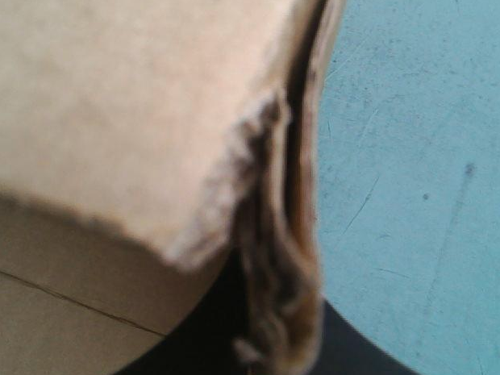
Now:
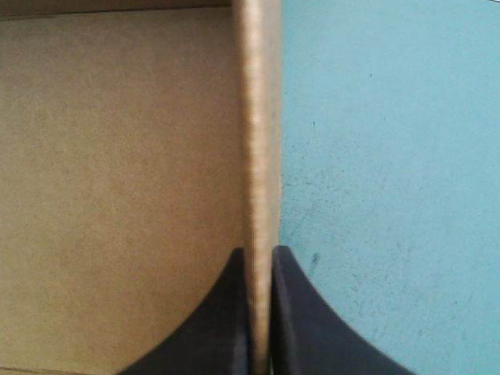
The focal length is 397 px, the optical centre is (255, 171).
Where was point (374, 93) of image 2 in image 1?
out of view
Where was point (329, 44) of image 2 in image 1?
out of view
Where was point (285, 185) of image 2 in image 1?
[421, 71]
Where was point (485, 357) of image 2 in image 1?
out of view
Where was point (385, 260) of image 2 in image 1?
out of view
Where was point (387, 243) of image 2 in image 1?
out of view
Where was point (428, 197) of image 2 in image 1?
out of view
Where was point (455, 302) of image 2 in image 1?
out of view
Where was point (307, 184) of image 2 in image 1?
[453, 74]
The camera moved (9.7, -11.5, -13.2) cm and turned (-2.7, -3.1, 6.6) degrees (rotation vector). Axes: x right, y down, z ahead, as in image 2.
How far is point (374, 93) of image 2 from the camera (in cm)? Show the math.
Match in image 1: out of view, so can't triangulate
Depth by eye ≈ 44.5 cm
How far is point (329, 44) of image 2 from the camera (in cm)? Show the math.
Match in image 1: out of view, so can't triangulate
Depth by eye ≈ 46.8 cm
